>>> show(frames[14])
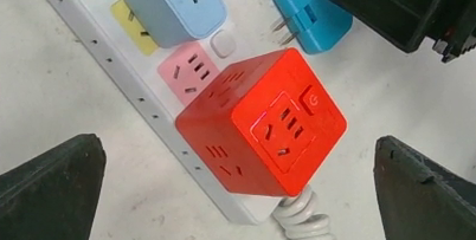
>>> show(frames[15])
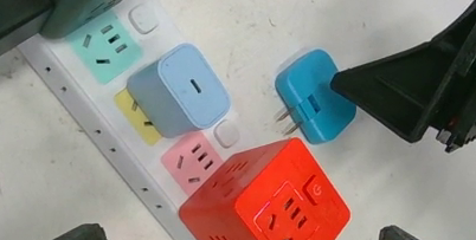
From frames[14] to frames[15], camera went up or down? Up.
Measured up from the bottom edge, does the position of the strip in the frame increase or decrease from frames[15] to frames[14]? Increase.
